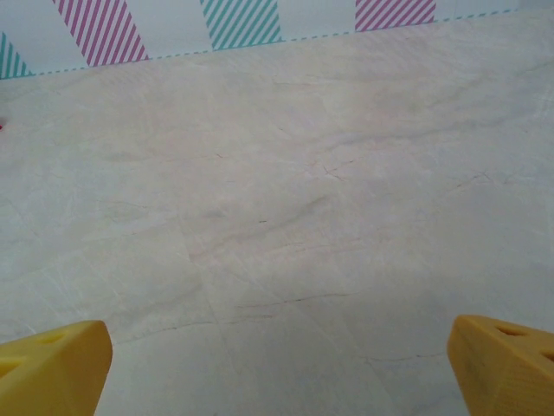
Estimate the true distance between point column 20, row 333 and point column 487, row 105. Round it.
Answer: Around 14 inches.
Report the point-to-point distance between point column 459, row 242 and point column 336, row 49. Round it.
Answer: Around 10 inches.
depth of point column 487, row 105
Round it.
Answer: Around 10 inches.
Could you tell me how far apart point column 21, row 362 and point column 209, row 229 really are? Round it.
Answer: Around 6 inches.
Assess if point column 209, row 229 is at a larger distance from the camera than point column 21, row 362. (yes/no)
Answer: Yes.
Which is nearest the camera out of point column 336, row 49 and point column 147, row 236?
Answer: Point column 147, row 236.
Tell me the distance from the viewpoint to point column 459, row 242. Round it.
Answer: Around 7 inches.
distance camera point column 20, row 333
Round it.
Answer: Around 8 inches.
